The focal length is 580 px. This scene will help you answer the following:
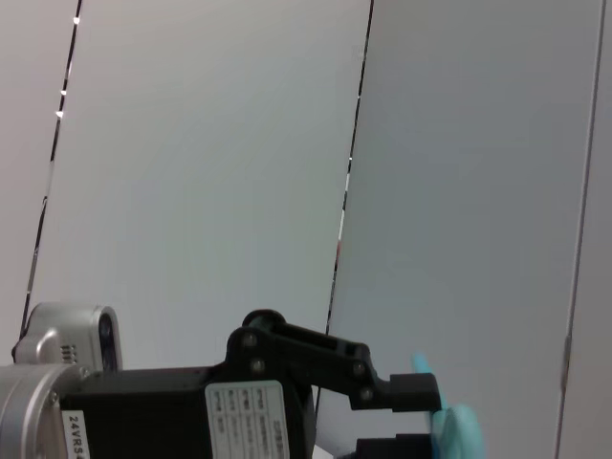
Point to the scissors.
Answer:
(454,428)

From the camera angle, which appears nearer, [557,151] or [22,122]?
[557,151]

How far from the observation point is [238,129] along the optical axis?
2.587ft

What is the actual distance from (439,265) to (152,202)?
0.364 metres

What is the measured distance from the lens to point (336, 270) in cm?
86.5

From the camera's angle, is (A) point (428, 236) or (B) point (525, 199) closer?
(B) point (525, 199)

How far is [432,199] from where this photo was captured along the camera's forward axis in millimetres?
708

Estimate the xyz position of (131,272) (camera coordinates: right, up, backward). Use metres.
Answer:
(-0.227, -0.052, -0.729)

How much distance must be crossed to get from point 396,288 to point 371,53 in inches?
14.77

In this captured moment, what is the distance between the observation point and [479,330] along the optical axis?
61.1cm

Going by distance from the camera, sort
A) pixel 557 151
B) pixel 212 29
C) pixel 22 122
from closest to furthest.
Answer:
pixel 557 151
pixel 22 122
pixel 212 29

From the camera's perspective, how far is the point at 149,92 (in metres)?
0.732

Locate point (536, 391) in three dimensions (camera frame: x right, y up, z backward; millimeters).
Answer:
(207, -149, -540)

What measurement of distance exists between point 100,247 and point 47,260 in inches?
2.38

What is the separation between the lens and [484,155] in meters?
0.644

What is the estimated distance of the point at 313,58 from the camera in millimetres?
847

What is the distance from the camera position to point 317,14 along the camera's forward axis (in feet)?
2.792

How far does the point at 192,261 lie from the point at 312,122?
10.48 inches
